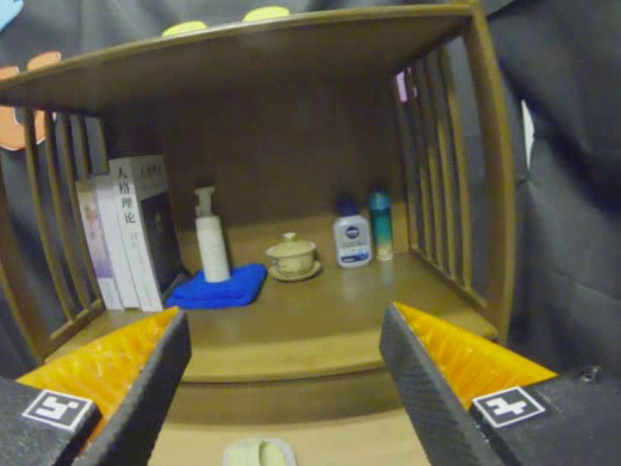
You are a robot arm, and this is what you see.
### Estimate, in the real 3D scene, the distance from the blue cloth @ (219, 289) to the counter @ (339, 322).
20.6 cm

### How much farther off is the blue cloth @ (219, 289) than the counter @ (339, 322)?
10.4 cm

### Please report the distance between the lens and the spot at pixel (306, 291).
59.4 cm

